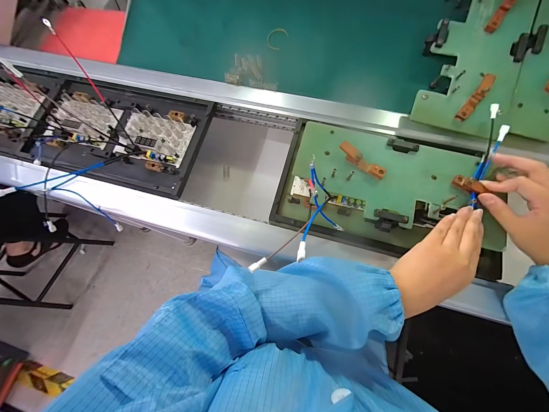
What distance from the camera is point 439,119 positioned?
1.240 ft

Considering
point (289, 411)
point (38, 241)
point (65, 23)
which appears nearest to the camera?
point (289, 411)

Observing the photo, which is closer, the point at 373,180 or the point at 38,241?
the point at 373,180

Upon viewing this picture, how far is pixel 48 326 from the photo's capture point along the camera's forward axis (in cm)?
103.9

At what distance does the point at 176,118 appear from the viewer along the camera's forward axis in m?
0.445

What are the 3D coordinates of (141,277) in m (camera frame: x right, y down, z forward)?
(-0.654, 0.352, 1.167)

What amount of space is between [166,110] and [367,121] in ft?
1.259

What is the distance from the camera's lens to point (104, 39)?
64.7 cm

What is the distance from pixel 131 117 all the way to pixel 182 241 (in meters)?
0.761

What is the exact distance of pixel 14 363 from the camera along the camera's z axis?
0.966m

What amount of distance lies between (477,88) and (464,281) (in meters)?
0.291

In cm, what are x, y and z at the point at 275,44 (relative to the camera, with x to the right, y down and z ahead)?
(0.2, -31.6, 46.6)

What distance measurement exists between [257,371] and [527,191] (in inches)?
14.42

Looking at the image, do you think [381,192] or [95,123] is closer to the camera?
[381,192]

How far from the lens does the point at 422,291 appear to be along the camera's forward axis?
267 mm

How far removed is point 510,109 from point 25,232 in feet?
4.457

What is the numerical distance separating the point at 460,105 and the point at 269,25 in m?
0.368

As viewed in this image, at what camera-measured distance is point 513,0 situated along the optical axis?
36.1cm

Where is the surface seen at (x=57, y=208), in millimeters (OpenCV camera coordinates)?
(-1078, 13, 1183)

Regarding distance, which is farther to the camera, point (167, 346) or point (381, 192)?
point (381, 192)

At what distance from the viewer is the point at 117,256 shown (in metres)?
1.158

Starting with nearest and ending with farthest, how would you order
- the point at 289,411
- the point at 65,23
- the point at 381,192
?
the point at 289,411
the point at 381,192
the point at 65,23

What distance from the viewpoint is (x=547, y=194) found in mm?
276
